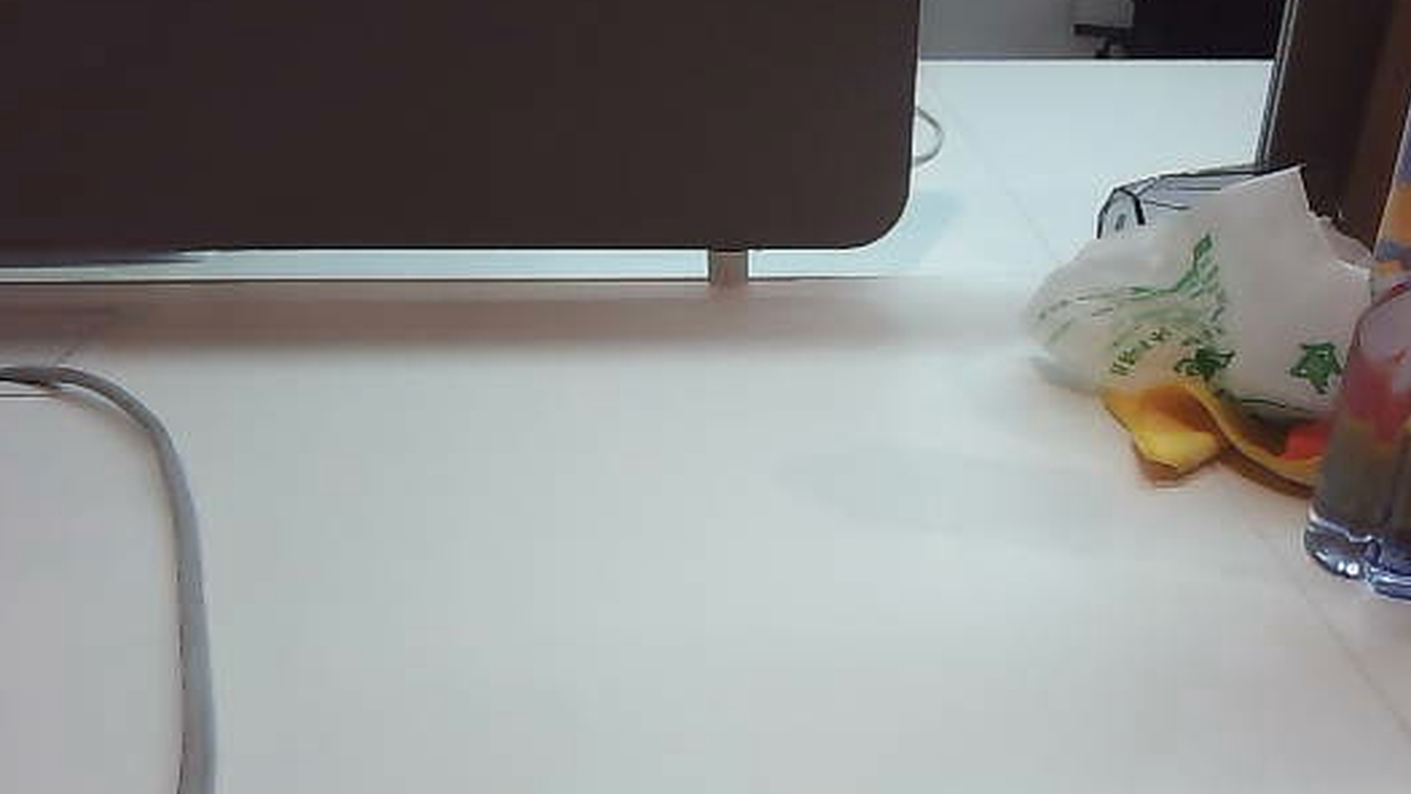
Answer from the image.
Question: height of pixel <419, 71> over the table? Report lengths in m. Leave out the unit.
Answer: 0.12

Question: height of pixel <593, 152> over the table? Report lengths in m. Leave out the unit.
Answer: 0.08

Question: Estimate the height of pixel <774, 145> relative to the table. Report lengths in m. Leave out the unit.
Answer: 0.08

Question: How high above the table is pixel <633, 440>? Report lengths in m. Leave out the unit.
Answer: 0.00

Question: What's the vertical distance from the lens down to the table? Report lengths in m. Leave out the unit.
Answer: 0.23

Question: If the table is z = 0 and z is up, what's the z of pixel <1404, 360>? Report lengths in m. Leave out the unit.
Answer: 0.08

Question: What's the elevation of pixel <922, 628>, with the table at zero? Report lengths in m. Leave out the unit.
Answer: 0.00

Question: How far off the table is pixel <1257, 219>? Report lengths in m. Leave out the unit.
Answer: 0.10

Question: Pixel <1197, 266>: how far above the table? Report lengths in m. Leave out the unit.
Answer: 0.08

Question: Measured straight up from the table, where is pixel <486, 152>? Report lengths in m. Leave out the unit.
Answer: 0.08

